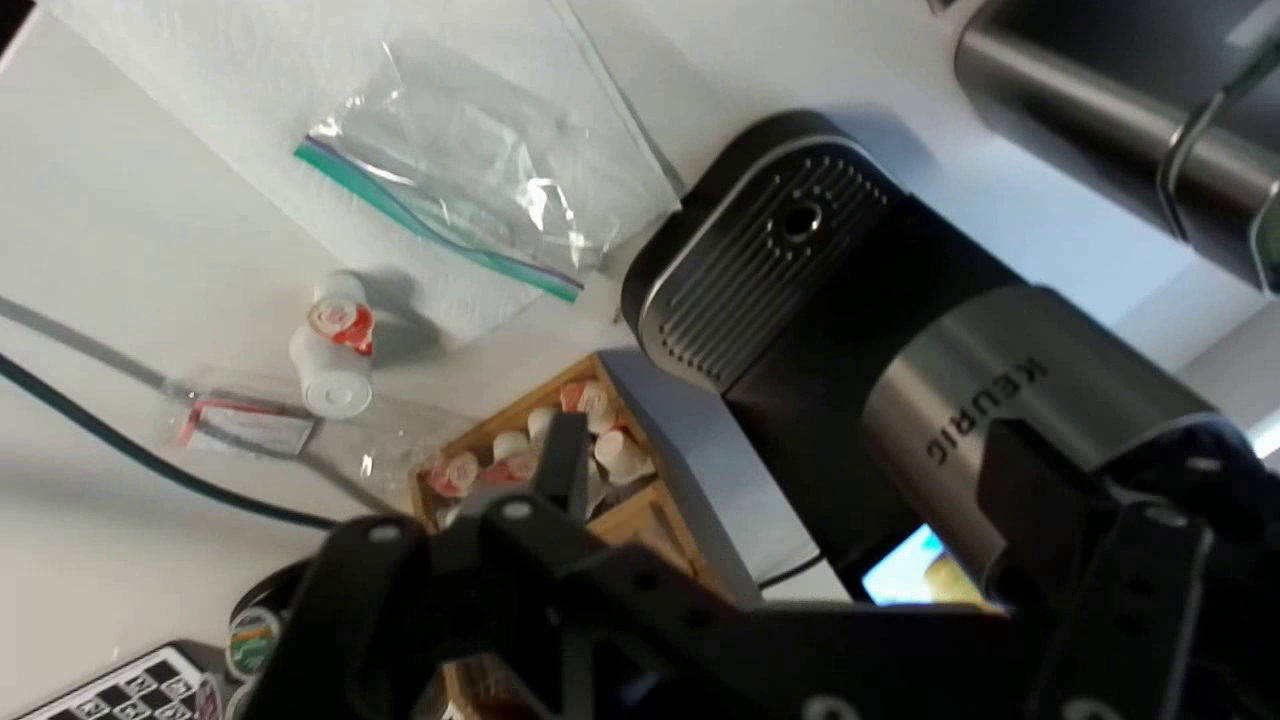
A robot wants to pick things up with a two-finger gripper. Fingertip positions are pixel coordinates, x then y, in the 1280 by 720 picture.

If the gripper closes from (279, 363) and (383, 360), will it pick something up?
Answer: Yes

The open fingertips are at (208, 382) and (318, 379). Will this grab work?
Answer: No

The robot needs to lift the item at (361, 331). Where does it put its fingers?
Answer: [[285, 334], [388, 339]]

